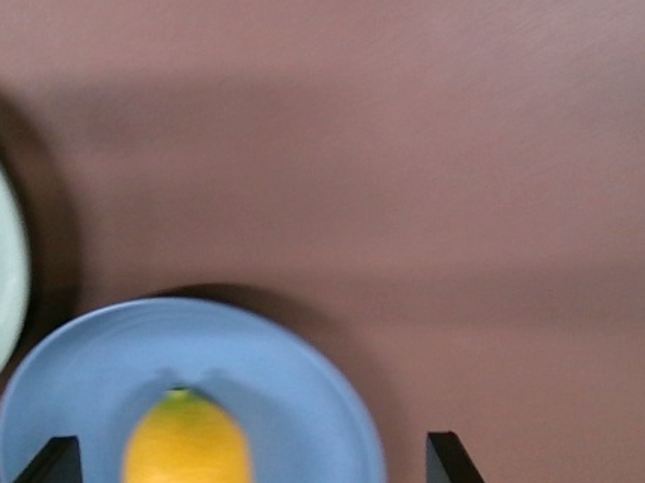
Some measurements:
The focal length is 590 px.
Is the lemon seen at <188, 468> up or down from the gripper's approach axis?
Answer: To aim directly at the lemon seen at <188, 468>, the end effector must shift, in its own frame, down.
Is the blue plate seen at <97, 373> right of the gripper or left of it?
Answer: That's left.
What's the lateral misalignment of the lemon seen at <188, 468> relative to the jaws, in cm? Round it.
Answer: Roughly 3 cm left for the lemon seen at <188, 468>.
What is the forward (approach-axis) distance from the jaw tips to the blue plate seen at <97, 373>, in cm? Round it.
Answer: Around 14 cm to go.
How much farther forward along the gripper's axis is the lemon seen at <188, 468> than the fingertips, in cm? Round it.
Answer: 9 cm in the pointing direction.
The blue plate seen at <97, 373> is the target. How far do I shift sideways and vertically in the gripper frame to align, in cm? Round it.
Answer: Aligning the claw with the blue plate seen at <97, 373> in the gripper's frame takes 9 cm left and 3 cm down.
